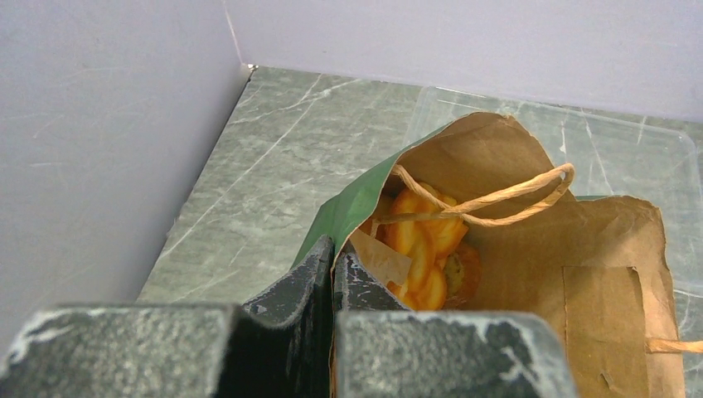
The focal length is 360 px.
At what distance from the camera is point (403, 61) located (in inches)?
22.36

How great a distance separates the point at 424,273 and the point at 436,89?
41.6 cm

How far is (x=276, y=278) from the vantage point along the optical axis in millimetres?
429

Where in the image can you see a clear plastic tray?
(579, 142)

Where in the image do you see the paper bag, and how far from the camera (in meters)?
[349,207], 0.141 meters

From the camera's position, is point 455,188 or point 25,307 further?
point 25,307

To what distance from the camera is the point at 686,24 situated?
43.7 cm

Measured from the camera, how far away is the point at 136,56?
1.299 feet

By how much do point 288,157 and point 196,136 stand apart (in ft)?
0.464

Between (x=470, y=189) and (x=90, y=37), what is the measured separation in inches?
14.73

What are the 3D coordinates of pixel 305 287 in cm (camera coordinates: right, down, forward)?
(-1.2, 2.2, 9.3)

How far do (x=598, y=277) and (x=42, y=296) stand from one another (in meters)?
0.445

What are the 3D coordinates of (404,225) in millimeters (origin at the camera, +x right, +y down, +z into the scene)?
(35, 16, 228)

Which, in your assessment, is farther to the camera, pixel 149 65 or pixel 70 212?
pixel 149 65

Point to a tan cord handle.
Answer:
[498, 199]

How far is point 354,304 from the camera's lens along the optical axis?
8.1 cm

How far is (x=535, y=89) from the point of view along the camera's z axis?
0.554 meters

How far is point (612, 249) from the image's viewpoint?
19.5 cm

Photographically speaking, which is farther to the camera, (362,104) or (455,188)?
(362,104)

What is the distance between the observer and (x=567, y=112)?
0.548 metres
